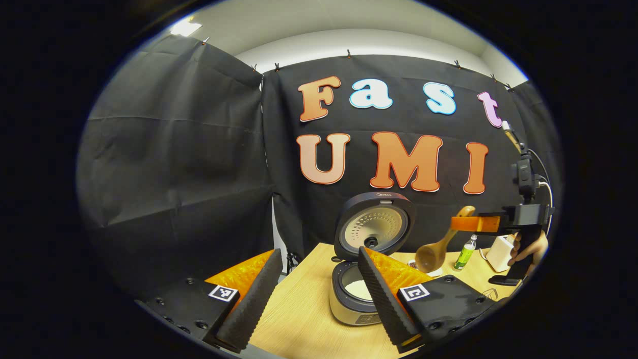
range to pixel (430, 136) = 67 centimetres.
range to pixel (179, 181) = 49 centimetres.
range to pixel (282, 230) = 112 centimetres.
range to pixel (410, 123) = 71 centimetres.
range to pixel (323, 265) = 66 centimetres.
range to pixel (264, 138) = 105 centimetres.
